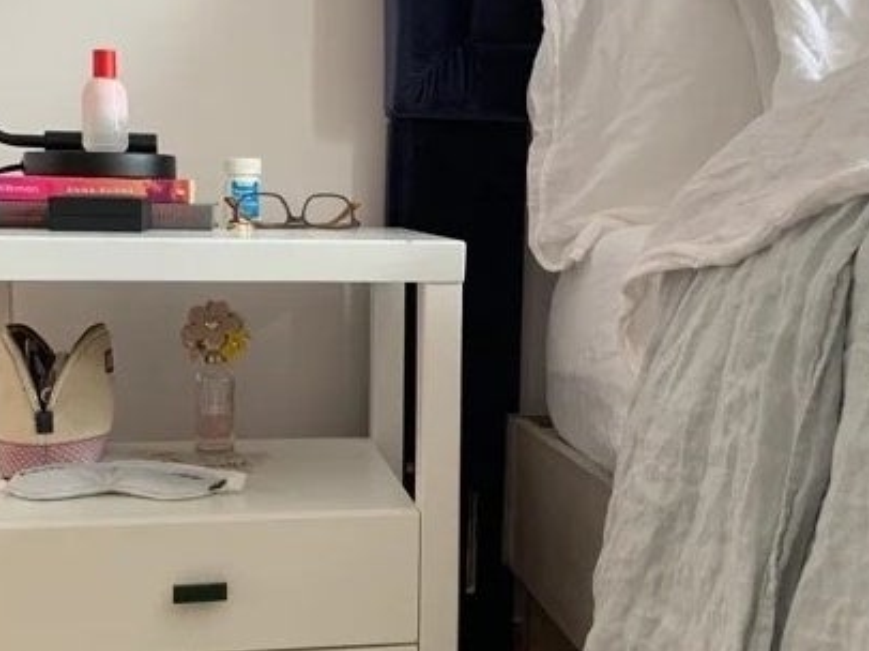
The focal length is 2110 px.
How wide is the white lotion bottle at column 105, row 106 where the fingers would close on it? Measure in cm.
4 cm
How much length does the white eye mask at column 123, row 480 have? Measure in cm.
21 cm
How long is the white lotion bottle at column 105, row 106 in actual size? Measure in cm.
9 cm
